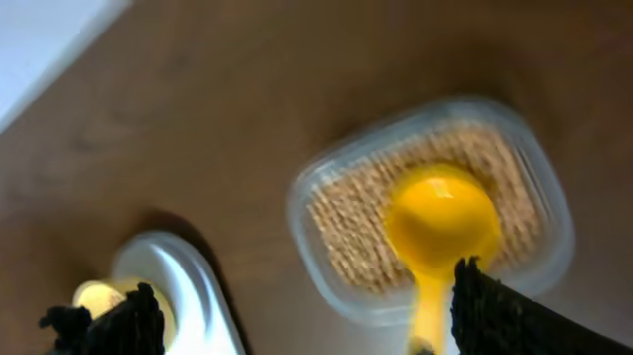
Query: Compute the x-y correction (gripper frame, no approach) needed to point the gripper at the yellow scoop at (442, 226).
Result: You'd move 95 mm to the right and 43 mm down.
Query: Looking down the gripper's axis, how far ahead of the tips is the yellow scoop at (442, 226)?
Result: Around 117 mm to go.
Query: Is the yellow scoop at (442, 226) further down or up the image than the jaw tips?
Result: The yellow scoop at (442, 226) is further up in the image.
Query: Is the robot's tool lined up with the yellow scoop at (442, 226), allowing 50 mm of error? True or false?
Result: false
